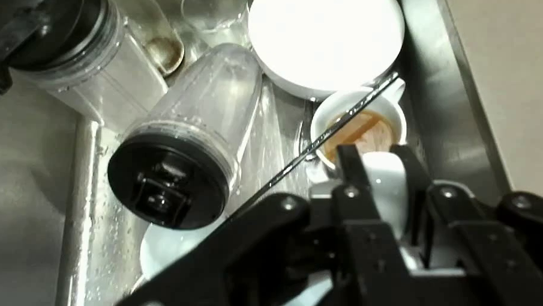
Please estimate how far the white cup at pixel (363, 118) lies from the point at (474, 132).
15.1 cm

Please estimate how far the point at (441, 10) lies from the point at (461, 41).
4.2 cm

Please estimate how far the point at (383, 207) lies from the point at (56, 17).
30.5 cm

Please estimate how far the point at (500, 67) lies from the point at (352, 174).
18.9 cm

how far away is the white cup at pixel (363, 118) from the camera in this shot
42.7 cm

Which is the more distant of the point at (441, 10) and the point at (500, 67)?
the point at (441, 10)

